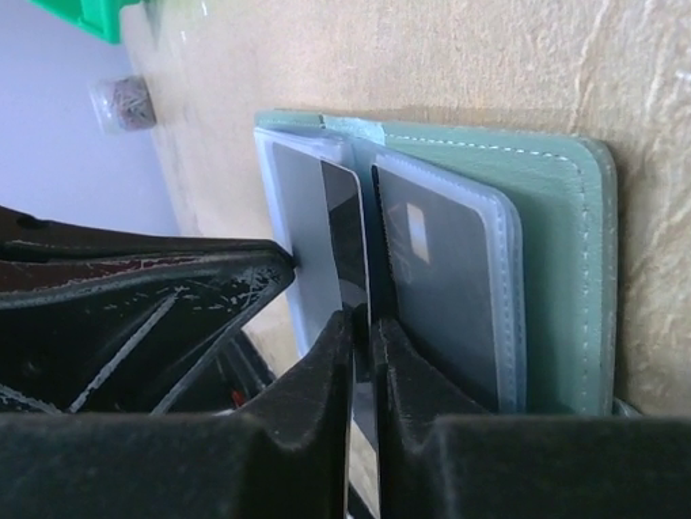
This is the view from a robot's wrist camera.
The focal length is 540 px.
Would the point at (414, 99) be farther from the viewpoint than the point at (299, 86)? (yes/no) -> no
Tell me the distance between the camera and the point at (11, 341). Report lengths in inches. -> 6.2
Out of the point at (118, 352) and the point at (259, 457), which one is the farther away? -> point at (118, 352)
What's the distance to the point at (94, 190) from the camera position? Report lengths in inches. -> 28.2
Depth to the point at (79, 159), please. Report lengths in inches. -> 27.5
